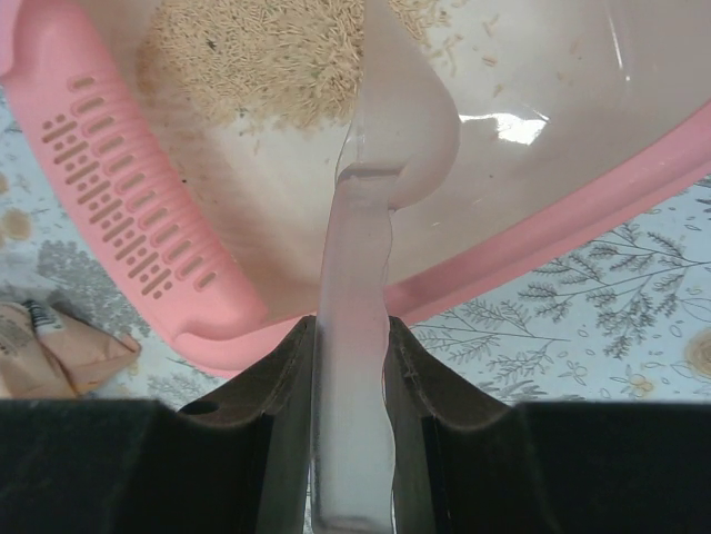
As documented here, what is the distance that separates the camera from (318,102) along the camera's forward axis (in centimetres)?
30.1

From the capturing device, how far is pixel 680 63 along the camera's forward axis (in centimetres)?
24.0

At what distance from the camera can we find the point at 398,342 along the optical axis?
0.119 meters

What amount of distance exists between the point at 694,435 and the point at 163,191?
0.273m

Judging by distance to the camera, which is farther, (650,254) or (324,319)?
(650,254)

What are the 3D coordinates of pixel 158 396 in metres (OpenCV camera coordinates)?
(-0.188, 0.119, 0.413)

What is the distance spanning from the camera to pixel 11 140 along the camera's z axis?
37.4 cm

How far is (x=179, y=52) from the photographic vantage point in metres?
0.309

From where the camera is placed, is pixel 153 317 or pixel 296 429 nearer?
pixel 296 429

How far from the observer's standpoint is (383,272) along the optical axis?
0.473 ft

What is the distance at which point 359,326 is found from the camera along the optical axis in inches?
5.23

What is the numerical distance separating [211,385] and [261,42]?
28.4cm

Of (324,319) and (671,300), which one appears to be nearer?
(324,319)

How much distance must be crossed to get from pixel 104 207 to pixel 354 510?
9.24 inches

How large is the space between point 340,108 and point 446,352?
192 millimetres

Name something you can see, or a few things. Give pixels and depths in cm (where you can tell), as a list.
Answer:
- litter (256, 56): 30.0 cm
- clear plastic scoop (358, 367)

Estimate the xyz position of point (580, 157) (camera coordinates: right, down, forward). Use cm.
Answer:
(13.9, -7.1, 26.8)

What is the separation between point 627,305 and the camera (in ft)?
0.951
